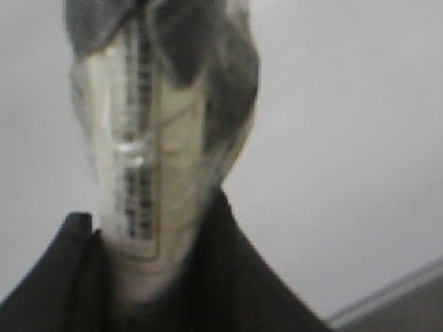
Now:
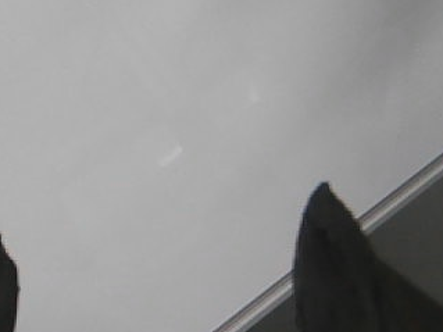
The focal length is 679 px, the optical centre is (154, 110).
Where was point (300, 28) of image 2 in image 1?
out of view
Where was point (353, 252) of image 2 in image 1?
on the gripper
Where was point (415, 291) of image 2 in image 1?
on the gripper
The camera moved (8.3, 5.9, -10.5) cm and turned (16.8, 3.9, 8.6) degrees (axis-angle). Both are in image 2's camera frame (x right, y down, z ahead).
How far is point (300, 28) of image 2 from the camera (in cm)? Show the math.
Match in image 1: out of view, so can't triangulate
Depth ~ 40.4 cm
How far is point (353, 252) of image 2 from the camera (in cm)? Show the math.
Match in image 1: it moves with the camera, so can't triangulate
Depth ~ 9.8 cm
